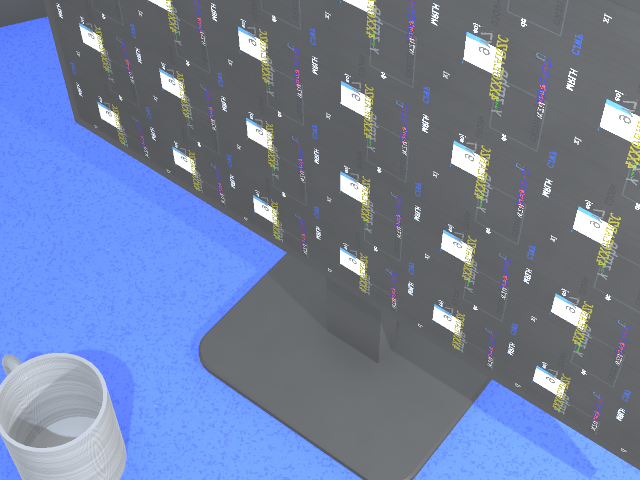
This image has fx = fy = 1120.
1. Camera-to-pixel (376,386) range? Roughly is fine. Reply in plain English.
Seen from the camera, pixel (376,386) lies at a depth of 0.93 m.
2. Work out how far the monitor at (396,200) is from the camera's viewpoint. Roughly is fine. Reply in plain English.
The camera is separated from the monitor at (396,200) by 0.75 m.
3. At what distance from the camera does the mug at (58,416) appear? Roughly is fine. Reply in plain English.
The estimated depth of the mug at (58,416) from the camera is 0.92 m.
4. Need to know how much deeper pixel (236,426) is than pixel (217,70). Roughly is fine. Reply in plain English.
The distance from the camera to pixel (236,426) minus the distance to pixel (217,70) comes out to 0.13 m.
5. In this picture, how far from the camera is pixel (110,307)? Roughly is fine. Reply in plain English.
Seen from the camera, pixel (110,307) lies at a depth of 1.00 m.
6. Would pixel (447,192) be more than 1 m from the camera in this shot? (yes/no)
No.
